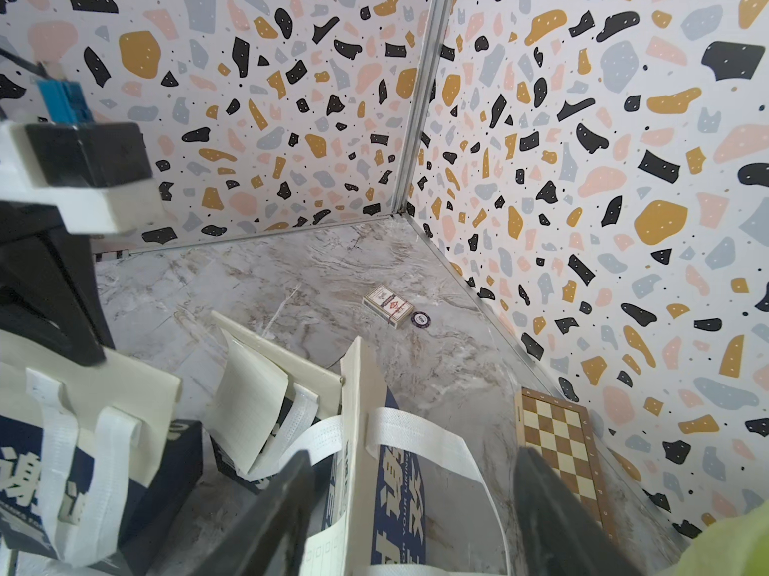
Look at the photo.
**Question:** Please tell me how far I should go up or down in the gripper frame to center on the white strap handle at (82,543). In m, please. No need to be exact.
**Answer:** Move the gripper 0.19 m down.

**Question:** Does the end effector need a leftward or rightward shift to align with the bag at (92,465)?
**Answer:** Left, no doubt.

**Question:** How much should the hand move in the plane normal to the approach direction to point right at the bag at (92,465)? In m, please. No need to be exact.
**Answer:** It's 0.23 m left and 0.13 m down in the gripper's frame.

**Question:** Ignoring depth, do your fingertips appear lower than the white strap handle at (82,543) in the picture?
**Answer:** No.

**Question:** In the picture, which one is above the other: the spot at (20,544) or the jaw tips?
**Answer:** In the picture, the jaw tips are above the spot at (20,544).

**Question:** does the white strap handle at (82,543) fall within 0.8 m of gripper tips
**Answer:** yes

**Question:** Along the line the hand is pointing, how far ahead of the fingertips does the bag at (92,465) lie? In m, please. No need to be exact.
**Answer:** That'd be 0.09 m.

